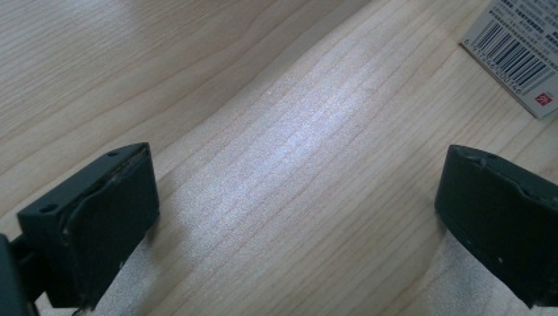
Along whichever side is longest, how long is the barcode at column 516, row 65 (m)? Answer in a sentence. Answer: Physically, the barcode at column 516, row 65 is about 0.030 m in length.
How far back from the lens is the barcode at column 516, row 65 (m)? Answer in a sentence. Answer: The barcode at column 516, row 65 sits 0.111 m from the camera.
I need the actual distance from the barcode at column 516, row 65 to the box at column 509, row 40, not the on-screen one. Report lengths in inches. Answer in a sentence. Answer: A straight line from the barcode at column 516, row 65 to the box at column 509, row 40 would be 0.4 in long.
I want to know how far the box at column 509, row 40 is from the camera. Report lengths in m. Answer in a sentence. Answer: The box at column 509, row 40 is at a depth of 0.109 m.
